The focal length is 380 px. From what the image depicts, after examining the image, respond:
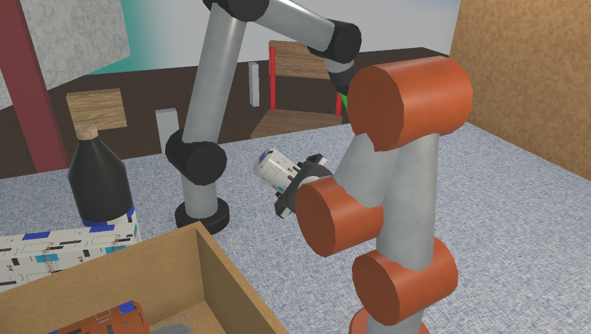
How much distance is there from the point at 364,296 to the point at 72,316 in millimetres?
422

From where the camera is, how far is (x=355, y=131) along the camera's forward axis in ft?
1.572

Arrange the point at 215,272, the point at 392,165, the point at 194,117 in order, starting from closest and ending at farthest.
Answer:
the point at 392,165, the point at 215,272, the point at 194,117

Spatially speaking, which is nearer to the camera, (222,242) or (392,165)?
(392,165)

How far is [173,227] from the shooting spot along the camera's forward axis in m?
0.885

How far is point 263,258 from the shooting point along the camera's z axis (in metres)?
0.804

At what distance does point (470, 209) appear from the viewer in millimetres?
978

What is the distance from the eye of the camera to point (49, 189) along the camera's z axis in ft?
3.317

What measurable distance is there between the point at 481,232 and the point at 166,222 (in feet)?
2.419

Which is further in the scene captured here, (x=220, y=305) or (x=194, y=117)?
(x=194, y=117)

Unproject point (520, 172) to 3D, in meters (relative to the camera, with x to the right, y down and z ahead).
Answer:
(0.675, 0.016, 1.152)

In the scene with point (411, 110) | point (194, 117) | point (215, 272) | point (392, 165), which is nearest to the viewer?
point (411, 110)

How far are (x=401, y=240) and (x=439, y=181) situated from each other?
66.4 cm

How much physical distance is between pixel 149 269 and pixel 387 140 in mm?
417

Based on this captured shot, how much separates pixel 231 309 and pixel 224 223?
12.61 inches

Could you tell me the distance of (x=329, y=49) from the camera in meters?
0.912

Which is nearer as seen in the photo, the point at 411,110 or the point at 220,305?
the point at 411,110

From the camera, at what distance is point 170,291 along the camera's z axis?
644 mm

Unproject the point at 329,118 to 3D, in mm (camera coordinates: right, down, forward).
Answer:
(193, -271, 2148)

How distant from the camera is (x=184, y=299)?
0.671 meters

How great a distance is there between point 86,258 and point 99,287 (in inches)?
2.57

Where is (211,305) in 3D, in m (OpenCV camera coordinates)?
(-0.147, 0.243, 0.672)

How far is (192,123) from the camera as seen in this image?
772mm
